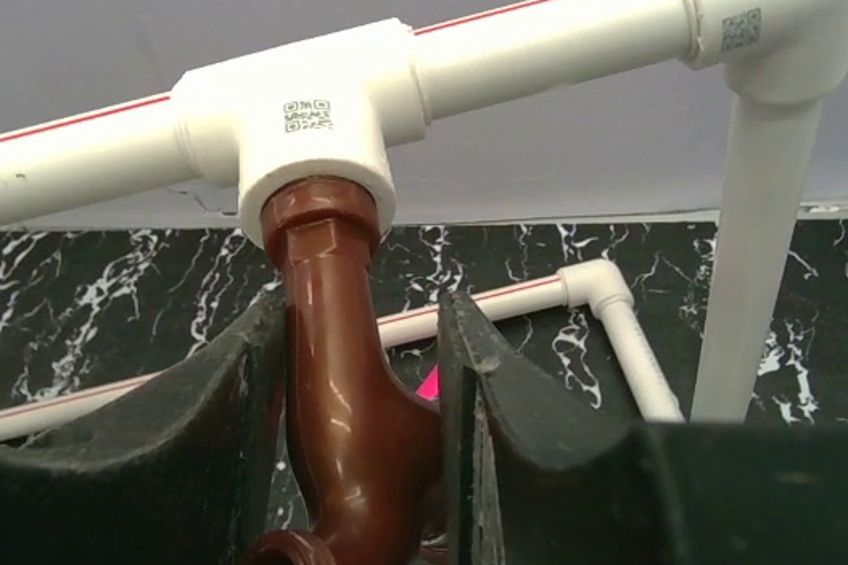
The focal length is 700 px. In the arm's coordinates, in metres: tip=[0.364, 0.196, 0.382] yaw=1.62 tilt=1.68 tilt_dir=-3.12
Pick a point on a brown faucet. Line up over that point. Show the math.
Brown faucet: pixel (359, 422)
Spot straight below the gripper: (360, 310)
Offset right in the image ≈ 0.002 m
Offset up in the image ≈ -0.029 m
Image right, in the arm's axes = (cos(yaw), sin(yaw)) = (cos(1.62), sin(1.62)) = (-0.049, 0.999)
Image up, in the arm's axes = (-sin(yaw), cos(yaw)) = (-0.999, -0.049)
Move = offset right · image right + offset up · image up = 0.002 · (-0.049, 0.999) + (-0.029) · (-0.999, -0.049) = (0.029, 0.003) m
Target = tip + move = (0.364, 0.196) + (0.029, 0.003) = (0.393, 0.199) m
Length of the move = √(0.029² + 0.003²) = 0.029 m
Already lined up (within 0.02 m)? 0.029 ≥ 0.02, so no
